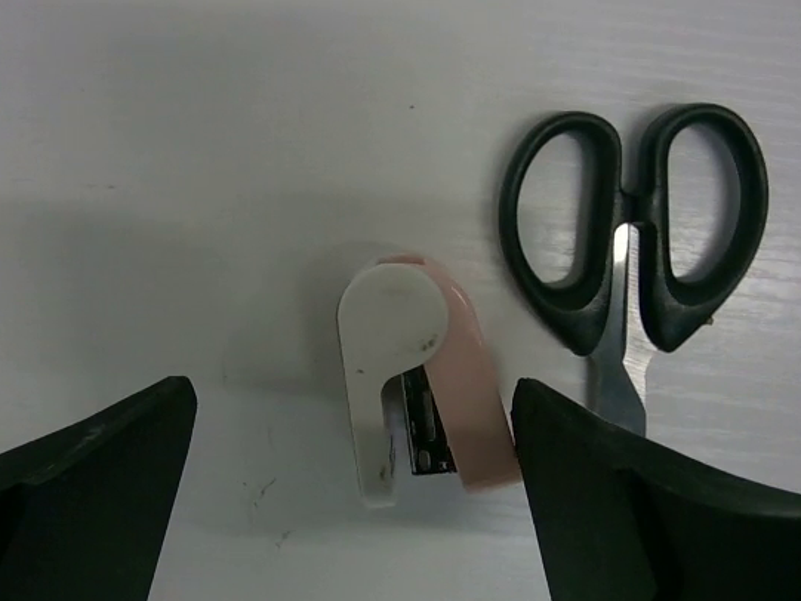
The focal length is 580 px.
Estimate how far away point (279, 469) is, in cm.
17.4
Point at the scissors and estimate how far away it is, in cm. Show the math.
Pixel: (584, 310)
Edge pixels: (554, 333), (698, 103)
Span in the image = √((698 - 554)² + (333 - 103)²) = 271 px
True span ≈ 6.4 cm
Distance from the camera = focal length × true span / span in the image = 580 × 6.4 / 271 = 13.7 cm
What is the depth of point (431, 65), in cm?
14.5
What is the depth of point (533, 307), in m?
0.151
